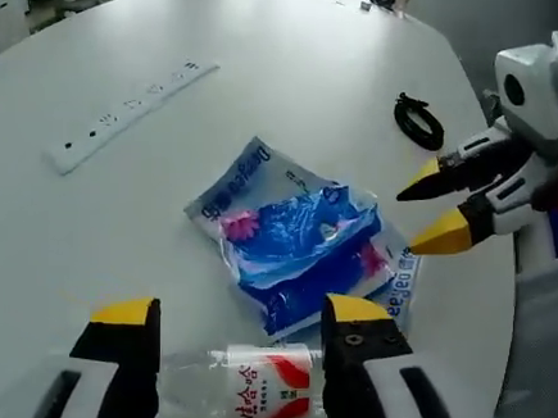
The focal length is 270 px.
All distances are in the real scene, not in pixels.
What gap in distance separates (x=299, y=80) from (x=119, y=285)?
0.38m

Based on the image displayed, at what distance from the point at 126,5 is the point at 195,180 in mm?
717

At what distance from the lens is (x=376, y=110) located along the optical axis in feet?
1.31

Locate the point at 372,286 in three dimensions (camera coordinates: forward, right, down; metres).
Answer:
(0.216, 0.081, 0.067)

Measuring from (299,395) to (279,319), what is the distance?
0.211 feet

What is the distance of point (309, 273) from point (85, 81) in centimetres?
41.6

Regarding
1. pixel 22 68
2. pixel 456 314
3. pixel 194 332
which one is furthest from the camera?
pixel 22 68

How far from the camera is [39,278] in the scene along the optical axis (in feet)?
0.52

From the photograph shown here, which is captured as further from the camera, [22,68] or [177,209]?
[22,68]

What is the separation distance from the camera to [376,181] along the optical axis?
30.7cm

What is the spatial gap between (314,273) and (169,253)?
117mm

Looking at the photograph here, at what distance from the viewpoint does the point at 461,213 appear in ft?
0.53

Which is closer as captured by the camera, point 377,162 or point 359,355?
point 359,355

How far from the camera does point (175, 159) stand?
262 millimetres

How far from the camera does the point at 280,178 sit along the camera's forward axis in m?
0.26

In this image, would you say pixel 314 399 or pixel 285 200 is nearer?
pixel 314 399

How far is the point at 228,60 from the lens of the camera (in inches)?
15.67

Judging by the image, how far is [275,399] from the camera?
123 mm

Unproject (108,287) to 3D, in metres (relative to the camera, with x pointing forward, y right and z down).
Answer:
(0.178, -0.132, 0.067)

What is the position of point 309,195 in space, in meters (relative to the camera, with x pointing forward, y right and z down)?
(0.246, 0.028, -0.012)

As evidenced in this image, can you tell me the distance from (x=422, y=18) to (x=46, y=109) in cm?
236.8

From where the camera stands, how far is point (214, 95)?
335mm

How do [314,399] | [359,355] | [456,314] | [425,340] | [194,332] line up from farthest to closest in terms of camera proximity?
[456,314]
[425,340]
[194,332]
[314,399]
[359,355]
